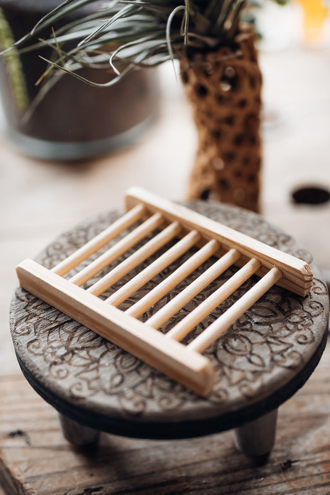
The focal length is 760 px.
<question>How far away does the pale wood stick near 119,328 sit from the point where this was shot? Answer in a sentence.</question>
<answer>Measured from the camera, the pale wood stick near 119,328 is 32.9 cm away.</answer>
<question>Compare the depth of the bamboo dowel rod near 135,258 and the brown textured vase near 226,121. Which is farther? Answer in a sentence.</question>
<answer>From the camera's viewpoint, the farther of the bamboo dowel rod near 135,258 and the brown textured vase near 226,121 is the brown textured vase.</answer>
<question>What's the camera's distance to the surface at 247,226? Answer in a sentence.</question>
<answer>The range from the camera to the surface at 247,226 is 39.8 cm.</answer>
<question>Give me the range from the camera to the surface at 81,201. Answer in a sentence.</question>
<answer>The estimated depth of the surface at 81,201 from the camera is 58.0 cm.</answer>
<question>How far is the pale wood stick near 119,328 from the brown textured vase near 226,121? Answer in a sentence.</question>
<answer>Going straight from the pale wood stick near 119,328 to the brown textured vase near 226,121 covers 18.6 cm.</answer>
